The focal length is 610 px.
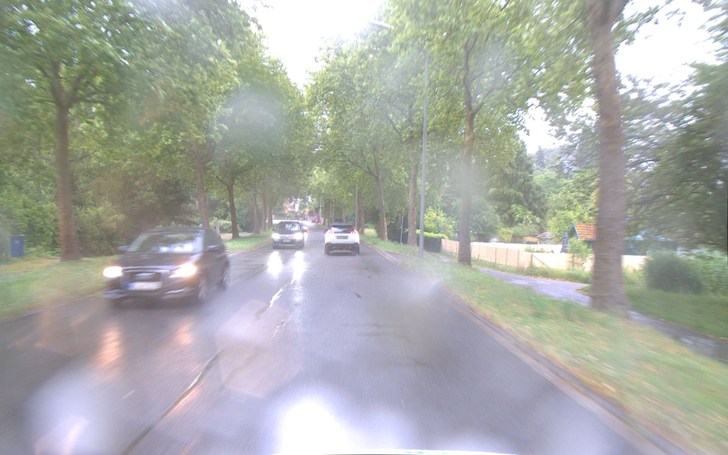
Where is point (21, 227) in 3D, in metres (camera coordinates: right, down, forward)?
(-19.41, 0.18, 34.14)

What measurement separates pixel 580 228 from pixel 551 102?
33632 millimetres

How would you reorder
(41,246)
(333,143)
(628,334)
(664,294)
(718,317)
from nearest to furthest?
(628,334) → (718,317) → (664,294) → (41,246) → (333,143)

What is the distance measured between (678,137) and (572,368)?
13308 millimetres

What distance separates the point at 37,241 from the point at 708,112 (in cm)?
3589

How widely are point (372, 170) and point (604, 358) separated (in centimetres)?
4628

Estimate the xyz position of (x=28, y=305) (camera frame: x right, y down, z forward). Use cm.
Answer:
(-579, 131, 1038)

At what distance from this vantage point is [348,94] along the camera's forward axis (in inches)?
1485

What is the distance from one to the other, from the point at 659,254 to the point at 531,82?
41.1 feet

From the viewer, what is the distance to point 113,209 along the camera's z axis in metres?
50.0

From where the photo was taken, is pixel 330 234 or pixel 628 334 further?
pixel 330 234

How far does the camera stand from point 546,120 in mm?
26828

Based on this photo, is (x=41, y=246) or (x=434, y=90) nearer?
(x=434, y=90)

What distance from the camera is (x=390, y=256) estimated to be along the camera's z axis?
2949cm

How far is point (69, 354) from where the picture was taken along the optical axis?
7187 millimetres

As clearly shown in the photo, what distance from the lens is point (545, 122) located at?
26.8 metres

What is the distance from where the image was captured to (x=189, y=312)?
10.6 meters

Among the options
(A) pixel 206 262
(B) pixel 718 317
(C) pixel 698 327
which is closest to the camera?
(A) pixel 206 262

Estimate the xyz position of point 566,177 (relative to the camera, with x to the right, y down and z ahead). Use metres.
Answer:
(7.62, -1.72, 23.72)

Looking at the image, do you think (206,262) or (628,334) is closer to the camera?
(628,334)

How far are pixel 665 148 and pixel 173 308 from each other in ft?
49.7

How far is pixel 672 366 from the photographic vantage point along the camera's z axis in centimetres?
629

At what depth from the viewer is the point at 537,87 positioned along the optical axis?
20.4 metres
